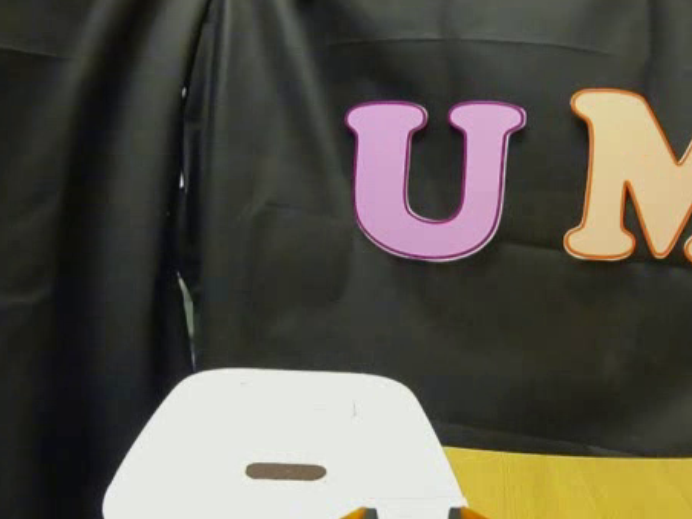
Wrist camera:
the surface at <334, 265> z-depth	31.4 in.
z offset the surface at <380, 110> from the wooden table located at <577, 504>	11.8 in.
more distant: the surface at <340, 57> or the surface at <84, 189>	The surface at <340, 57>.
the surface at <397, 144> distance from lens	29.4 in.
the surface at <110, 337> camera range	27.8 in.
3D distance between the wooden table located at <577, 504> and the surface at <340, 57>	33.0 in.
